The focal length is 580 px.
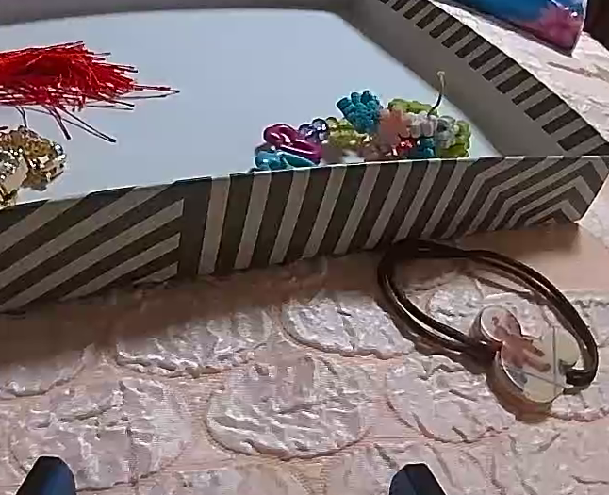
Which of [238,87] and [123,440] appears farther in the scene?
[238,87]

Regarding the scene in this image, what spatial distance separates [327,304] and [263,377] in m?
0.03

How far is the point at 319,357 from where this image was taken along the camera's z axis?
0.15m

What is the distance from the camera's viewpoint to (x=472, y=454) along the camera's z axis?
0.14 m

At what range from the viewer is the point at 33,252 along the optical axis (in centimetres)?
12.9

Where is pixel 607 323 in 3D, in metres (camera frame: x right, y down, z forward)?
(0.113, 0.024, 0.194)

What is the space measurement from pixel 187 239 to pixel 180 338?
26 mm

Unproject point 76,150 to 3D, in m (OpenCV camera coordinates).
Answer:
(-0.081, -0.037, 0.198)

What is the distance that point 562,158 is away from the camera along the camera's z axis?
19.6 centimetres

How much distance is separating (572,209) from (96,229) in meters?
0.19

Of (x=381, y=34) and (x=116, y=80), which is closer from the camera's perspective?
(x=116, y=80)

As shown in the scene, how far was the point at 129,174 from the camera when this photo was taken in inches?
7.61

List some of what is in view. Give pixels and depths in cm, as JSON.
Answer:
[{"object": "striped box", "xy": [144, 255], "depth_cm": 14.7}]

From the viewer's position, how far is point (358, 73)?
29.2cm

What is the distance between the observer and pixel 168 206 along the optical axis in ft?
0.45

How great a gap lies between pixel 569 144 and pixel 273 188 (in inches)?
6.16

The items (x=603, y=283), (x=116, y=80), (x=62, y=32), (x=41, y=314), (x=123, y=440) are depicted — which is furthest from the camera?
(x=62, y=32)

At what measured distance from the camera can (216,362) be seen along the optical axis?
145 millimetres
